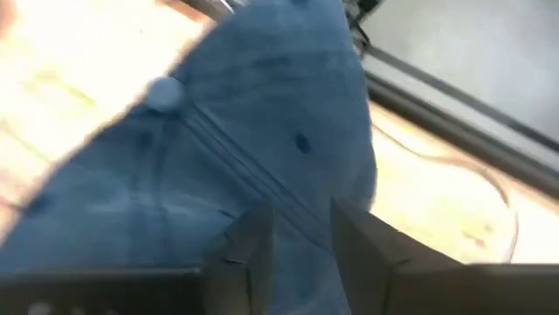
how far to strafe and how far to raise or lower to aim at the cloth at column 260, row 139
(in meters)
0.018m to the left, then 0.020m up
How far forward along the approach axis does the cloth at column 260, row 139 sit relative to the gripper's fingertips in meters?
0.024m
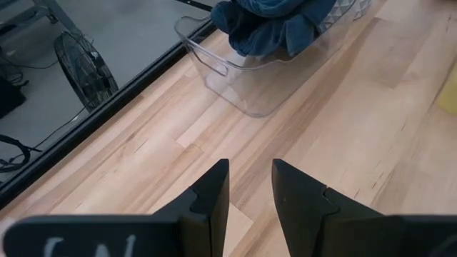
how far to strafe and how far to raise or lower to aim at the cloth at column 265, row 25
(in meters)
0.037m to the right, then 0.083m up
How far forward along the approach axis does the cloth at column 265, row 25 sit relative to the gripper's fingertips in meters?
0.242m
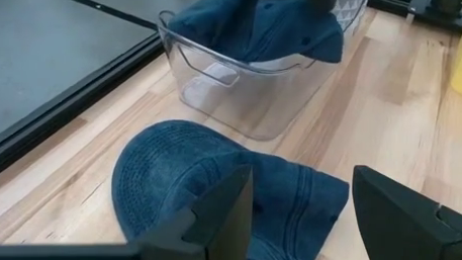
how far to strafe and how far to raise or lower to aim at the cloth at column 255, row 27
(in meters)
0.032m to the left, then 0.034m up
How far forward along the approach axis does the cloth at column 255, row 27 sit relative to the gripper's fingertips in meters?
0.276m
